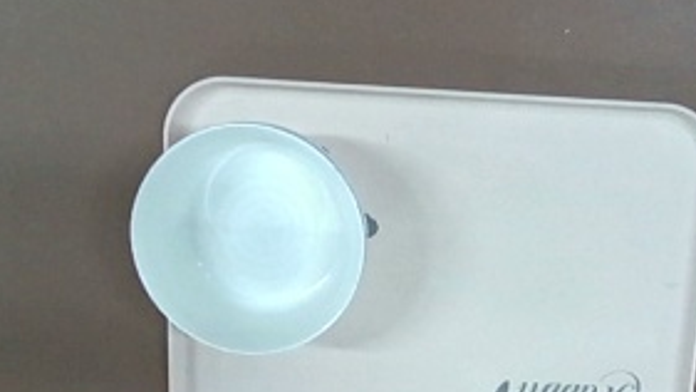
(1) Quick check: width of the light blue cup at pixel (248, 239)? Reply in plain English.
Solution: Around 11.7 cm across.
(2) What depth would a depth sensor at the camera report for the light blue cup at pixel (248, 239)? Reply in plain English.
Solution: Looks like 52.7 cm.
